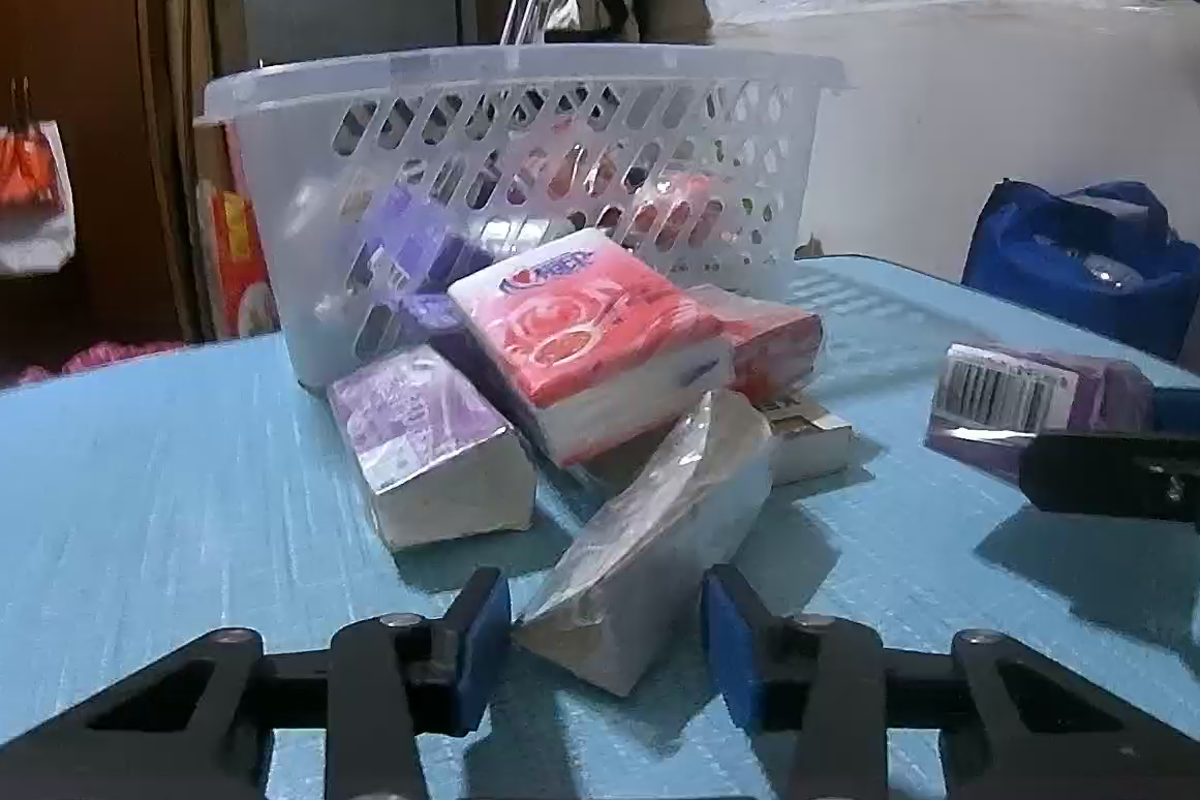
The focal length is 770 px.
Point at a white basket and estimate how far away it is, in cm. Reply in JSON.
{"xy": [522, 77], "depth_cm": 25.7}
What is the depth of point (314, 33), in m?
2.254
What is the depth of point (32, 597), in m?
0.173
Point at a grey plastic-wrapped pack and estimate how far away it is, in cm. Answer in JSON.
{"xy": [656, 536], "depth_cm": 14.7}
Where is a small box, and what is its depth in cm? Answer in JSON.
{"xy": [806, 438], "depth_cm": 22.4}
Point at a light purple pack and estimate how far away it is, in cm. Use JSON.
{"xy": [429, 443], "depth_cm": 19.1}
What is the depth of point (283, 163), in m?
0.253
